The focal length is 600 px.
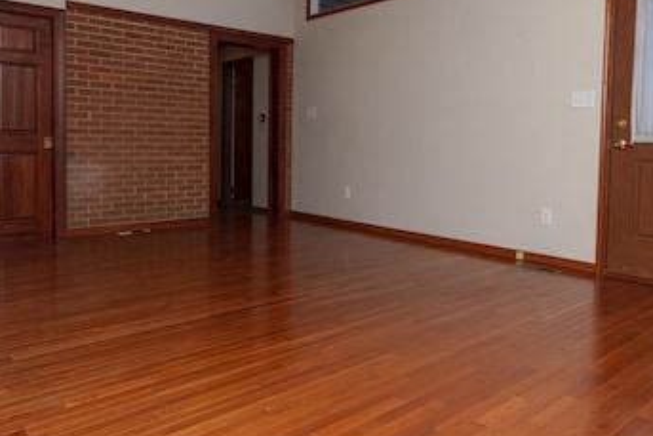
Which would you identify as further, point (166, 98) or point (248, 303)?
point (166, 98)

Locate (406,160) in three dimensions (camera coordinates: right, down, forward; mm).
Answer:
(787, -564, 5770)

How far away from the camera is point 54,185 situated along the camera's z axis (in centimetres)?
546

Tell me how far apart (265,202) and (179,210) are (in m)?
1.53

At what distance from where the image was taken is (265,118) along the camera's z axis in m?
7.50

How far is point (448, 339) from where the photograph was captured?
296 cm

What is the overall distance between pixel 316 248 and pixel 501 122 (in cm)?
191

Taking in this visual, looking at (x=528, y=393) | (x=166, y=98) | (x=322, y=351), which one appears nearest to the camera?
(x=528, y=393)

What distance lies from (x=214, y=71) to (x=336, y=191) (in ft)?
5.96

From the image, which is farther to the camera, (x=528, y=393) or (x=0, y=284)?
(x=0, y=284)

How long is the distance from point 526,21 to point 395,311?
8.98ft

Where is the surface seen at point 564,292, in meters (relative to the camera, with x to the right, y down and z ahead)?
(1.56, 0.48, 3.90)

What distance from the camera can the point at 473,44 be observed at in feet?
16.6

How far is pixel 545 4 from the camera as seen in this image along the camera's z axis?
4529mm

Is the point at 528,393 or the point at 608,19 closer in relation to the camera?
the point at 528,393

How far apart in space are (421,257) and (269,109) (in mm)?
3216

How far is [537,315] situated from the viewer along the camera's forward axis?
3.38 m

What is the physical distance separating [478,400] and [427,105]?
3680mm

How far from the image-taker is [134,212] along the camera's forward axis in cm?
597

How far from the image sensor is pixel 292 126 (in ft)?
23.2

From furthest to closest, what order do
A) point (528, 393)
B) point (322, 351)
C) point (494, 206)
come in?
point (494, 206), point (322, 351), point (528, 393)

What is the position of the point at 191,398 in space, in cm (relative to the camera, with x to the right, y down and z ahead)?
(-49, 66, 232)

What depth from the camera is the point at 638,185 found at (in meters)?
4.14
